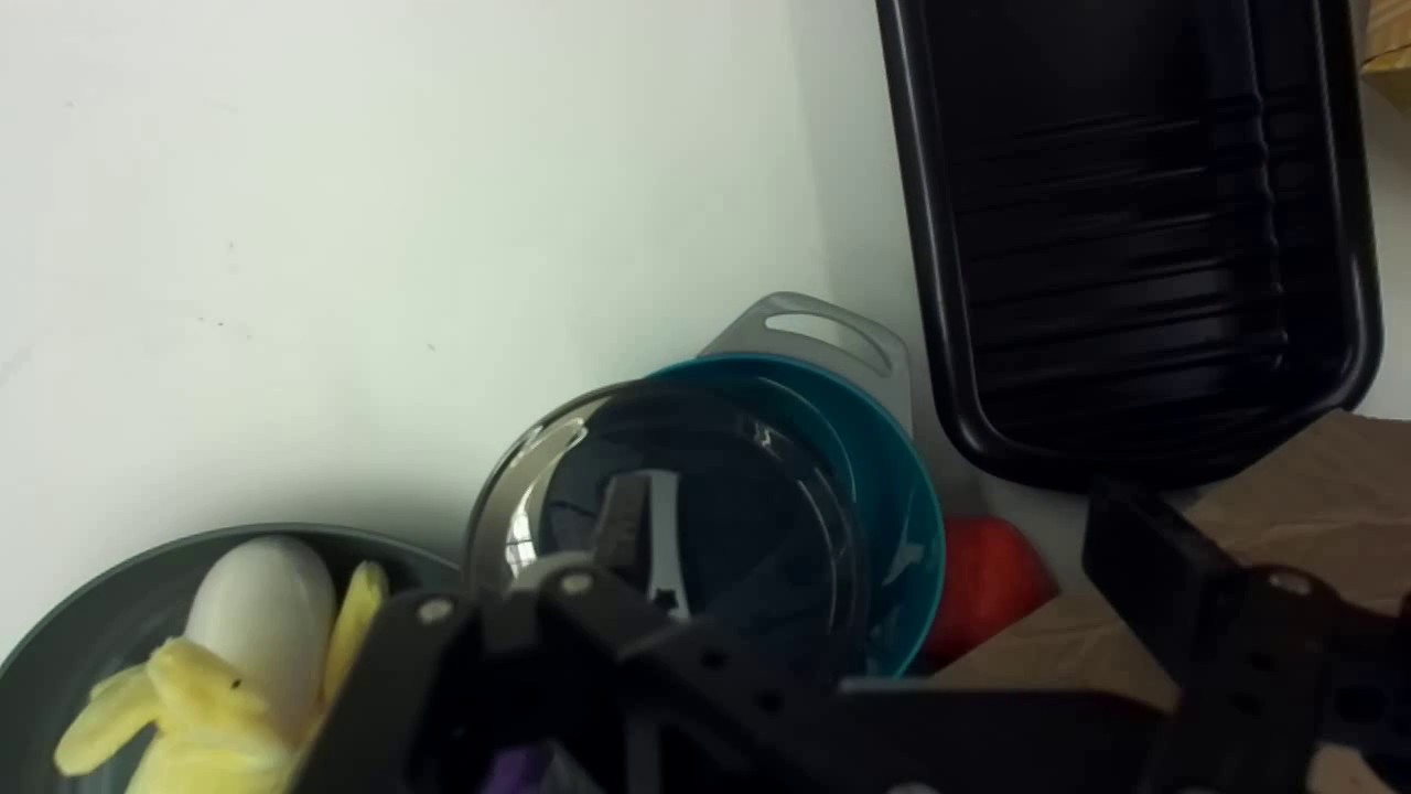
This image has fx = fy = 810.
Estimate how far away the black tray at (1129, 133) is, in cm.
27.0
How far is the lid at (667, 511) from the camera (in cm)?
21.9
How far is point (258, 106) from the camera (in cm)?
29.8
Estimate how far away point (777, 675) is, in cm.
9.0
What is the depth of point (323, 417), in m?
0.31
